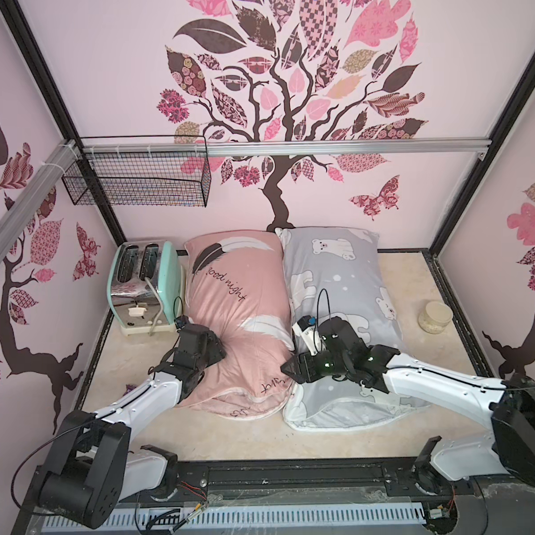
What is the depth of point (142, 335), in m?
0.984
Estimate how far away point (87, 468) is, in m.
0.439
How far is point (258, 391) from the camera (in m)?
0.806
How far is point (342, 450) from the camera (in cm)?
79.8
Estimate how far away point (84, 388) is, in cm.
96.6
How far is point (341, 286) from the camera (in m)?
0.922
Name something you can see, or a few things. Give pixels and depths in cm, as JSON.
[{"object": "white toaster power cord", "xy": [158, 317], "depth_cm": 94.0}]
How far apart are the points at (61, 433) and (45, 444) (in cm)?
2.5
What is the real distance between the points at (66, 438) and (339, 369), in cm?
49.4
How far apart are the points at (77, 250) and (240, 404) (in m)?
0.664
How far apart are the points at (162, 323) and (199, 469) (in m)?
0.410
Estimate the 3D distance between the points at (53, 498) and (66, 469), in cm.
3.3
